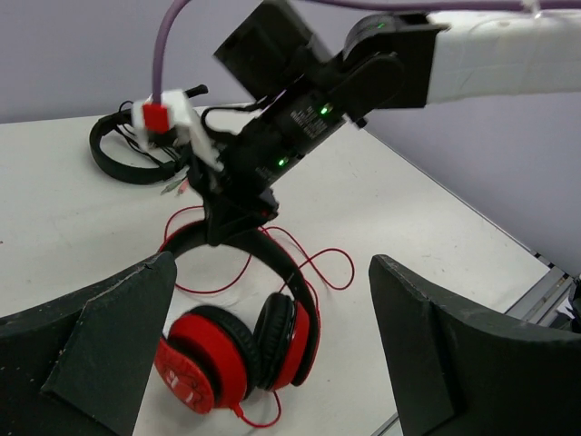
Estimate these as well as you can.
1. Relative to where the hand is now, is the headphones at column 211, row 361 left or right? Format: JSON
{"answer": "left"}
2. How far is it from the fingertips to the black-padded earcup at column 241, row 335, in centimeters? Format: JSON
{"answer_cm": 16.0}
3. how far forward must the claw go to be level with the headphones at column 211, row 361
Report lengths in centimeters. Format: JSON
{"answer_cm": 0.8}
